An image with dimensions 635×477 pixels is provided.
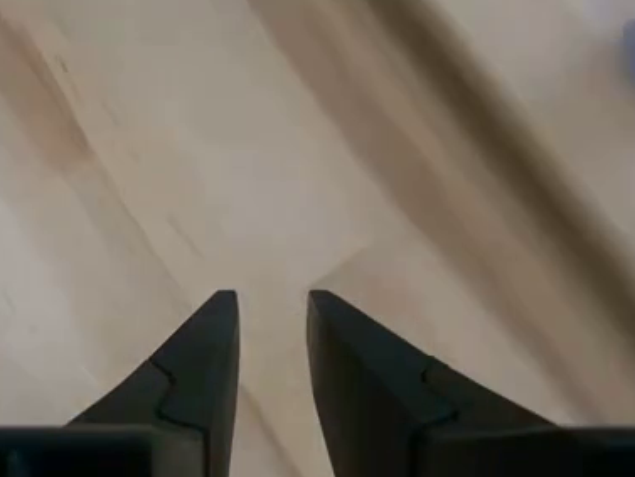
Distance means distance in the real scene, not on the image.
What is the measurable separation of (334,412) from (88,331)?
0.484 feet

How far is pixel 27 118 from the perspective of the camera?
0.220m

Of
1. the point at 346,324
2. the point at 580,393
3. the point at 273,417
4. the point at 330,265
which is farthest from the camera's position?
the point at 580,393

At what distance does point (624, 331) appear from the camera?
0.980 ft

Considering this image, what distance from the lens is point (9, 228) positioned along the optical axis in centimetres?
20.6

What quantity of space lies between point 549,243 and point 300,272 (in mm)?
135

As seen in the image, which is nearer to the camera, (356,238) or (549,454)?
(549,454)

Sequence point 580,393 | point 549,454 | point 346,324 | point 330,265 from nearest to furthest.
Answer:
1. point 549,454
2. point 346,324
3. point 330,265
4. point 580,393

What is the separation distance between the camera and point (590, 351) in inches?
11.38

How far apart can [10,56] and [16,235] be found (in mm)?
85

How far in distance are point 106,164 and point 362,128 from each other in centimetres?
12.8

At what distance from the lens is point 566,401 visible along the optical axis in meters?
0.277

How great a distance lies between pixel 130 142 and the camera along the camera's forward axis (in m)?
0.235

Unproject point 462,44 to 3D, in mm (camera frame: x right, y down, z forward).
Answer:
(66, -90, 261)

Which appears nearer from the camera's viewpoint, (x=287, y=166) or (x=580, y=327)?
(x=287, y=166)

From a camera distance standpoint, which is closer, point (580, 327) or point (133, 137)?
point (133, 137)

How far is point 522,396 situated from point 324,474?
10.2 centimetres

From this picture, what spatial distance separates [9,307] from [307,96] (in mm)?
169

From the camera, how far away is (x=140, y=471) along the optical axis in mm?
35

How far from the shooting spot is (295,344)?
23.8cm

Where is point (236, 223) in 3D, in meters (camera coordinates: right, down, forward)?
(-0.037, -0.007, 0.243)

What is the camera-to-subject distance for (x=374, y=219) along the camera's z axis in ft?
0.878

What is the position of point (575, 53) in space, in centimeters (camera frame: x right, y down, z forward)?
(12.2, -9.0, 28.1)
